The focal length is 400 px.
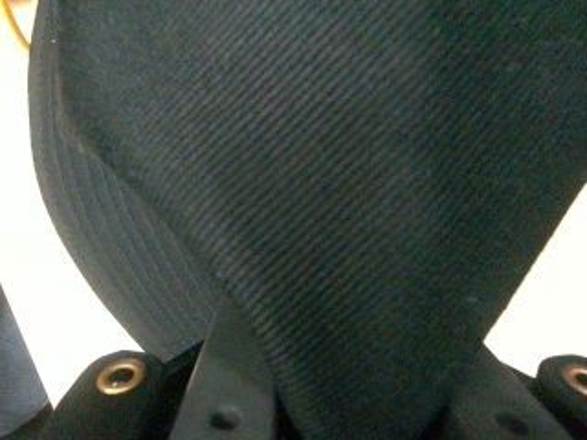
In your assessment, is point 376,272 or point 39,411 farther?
point 39,411

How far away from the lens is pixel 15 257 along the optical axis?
1.260ft

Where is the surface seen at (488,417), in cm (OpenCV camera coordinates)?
(2.8, 2.9, 5.9)

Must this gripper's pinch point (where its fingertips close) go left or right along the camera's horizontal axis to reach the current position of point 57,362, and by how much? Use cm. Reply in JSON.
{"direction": "left", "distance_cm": 22.8}

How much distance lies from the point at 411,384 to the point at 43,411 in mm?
514

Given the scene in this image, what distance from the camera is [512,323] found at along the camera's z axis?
0.395m

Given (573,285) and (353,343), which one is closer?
(353,343)

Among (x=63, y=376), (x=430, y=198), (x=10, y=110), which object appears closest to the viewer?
(x=430, y=198)

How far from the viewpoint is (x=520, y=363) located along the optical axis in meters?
0.390

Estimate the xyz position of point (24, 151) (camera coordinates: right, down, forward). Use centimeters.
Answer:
(-28.2, -7.2, 40.0)

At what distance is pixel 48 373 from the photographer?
36.6cm

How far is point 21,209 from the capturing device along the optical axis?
390mm

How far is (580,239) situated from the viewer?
0.415 m

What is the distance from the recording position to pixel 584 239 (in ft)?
1.361

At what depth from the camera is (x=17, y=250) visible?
385 mm

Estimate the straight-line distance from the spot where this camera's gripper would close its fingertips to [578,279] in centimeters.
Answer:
41.0

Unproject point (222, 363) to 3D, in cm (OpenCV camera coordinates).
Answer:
(-1.2, 2.4, 6.7)

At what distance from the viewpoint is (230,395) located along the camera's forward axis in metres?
0.061

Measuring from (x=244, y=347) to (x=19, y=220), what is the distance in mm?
418

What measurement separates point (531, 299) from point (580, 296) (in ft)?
0.164

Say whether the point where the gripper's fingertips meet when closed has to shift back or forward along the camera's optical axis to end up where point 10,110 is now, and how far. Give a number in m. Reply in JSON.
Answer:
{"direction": "forward", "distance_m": 0.294}

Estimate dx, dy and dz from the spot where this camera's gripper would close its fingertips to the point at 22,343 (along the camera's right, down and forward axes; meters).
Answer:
(-0.291, 0.126, 0.294)

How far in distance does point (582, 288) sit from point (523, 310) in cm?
6.5

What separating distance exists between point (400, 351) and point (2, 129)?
1.594 feet

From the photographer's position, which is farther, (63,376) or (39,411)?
(39,411)

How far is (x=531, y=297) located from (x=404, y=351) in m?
0.406

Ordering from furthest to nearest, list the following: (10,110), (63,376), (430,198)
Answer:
(10,110), (63,376), (430,198)
